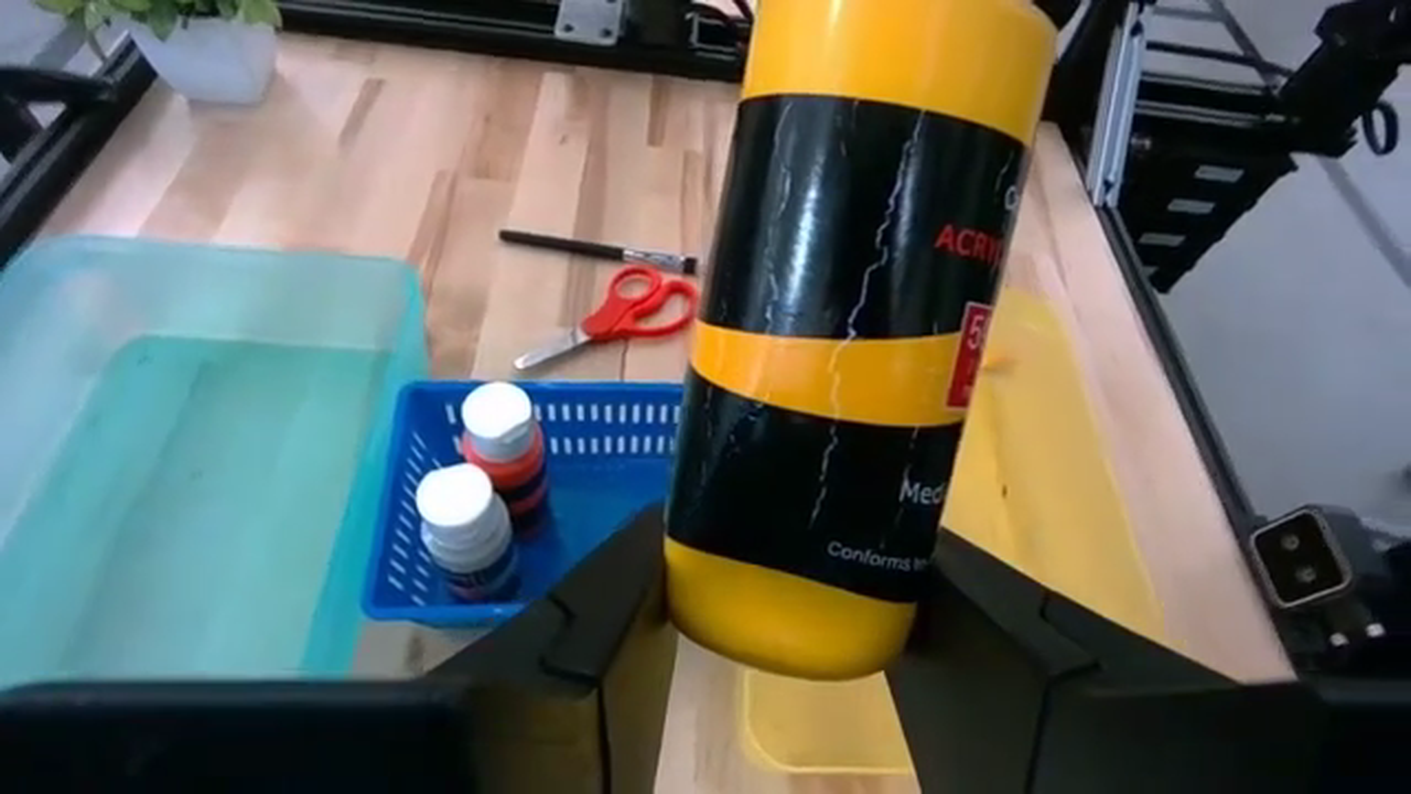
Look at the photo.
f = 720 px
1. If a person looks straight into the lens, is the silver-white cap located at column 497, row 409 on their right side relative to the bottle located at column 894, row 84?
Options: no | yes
yes
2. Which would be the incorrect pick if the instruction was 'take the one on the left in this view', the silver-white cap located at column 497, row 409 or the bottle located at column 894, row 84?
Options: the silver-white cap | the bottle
the bottle
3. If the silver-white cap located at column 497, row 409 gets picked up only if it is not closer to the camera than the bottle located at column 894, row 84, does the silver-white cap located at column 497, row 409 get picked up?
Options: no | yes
yes
